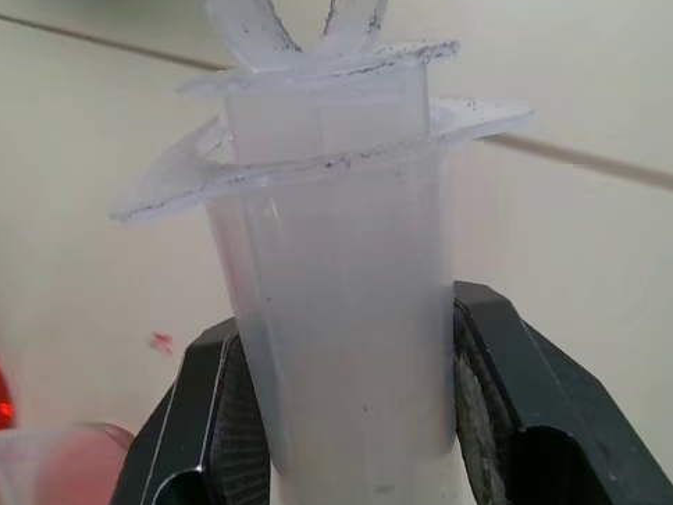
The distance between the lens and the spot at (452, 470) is 3 inches.
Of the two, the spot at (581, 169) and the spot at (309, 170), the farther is the spot at (581, 169).
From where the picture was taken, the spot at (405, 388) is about 3 inches away.
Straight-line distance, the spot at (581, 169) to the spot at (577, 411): 7 inches.
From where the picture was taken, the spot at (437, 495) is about 3 inches away.
